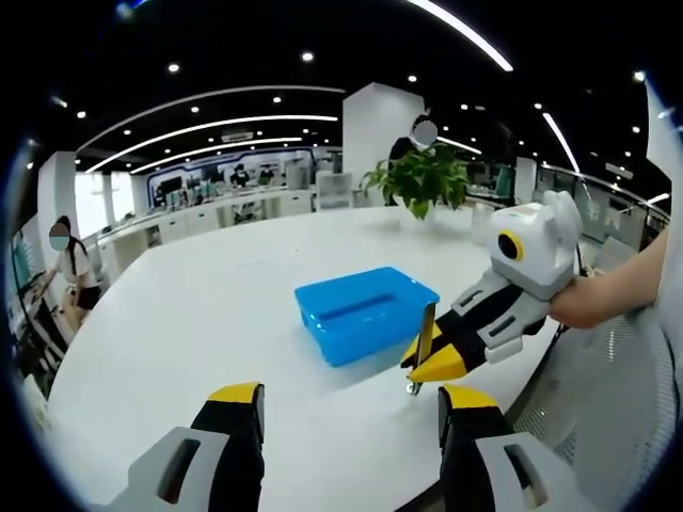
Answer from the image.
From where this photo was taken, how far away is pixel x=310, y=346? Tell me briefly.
Around 0.283 meters.

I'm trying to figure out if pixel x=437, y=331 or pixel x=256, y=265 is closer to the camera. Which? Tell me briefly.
Should be pixel x=437, y=331.

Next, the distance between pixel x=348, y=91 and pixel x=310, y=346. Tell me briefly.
They're about 4.432 meters apart.

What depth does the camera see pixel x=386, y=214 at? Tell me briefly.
Looks like 1.123 meters.

